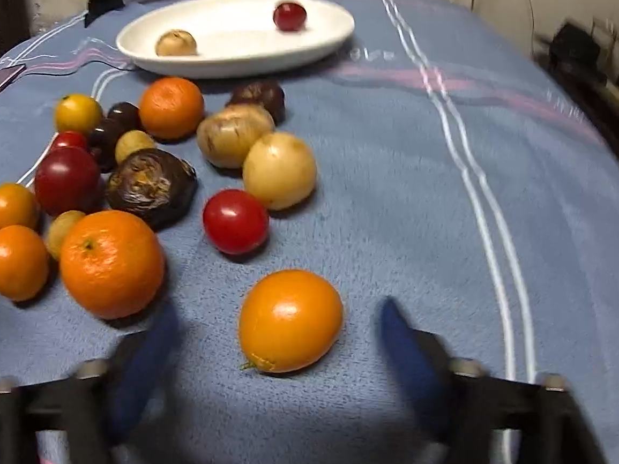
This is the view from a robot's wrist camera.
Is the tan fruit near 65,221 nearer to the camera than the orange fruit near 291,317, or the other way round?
The orange fruit.
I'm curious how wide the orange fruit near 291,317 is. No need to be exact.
Around 35 mm.
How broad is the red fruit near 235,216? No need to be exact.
Around 27 mm.
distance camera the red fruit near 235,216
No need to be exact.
Around 137 mm.
